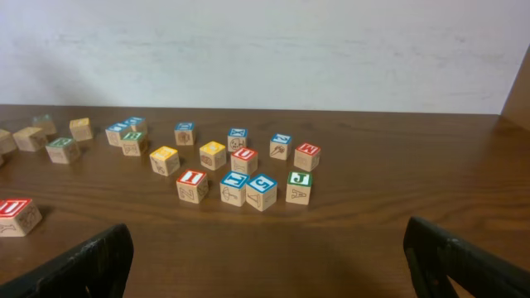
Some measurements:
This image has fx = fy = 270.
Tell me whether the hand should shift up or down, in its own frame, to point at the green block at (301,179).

To aim directly at the green block at (301,179), the end effector must shift, in its own frame, down.

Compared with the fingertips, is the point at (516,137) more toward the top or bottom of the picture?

The point at (516,137) is nearer the top of the picture than the fingertips.

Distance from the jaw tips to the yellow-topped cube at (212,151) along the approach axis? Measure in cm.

About 28.9 cm along the axis.

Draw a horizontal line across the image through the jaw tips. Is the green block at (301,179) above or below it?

The green block at (301,179) appears above the jaw tips in the image.

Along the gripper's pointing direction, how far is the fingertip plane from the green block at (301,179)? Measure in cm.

22.6 cm forward.

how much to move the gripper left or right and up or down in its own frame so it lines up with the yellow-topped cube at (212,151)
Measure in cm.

To line the gripper up with the yellow-topped cube at (212,151) in its own frame, it should move 7.7 cm left and 10.0 cm down.

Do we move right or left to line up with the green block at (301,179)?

Pretty sure it's right.

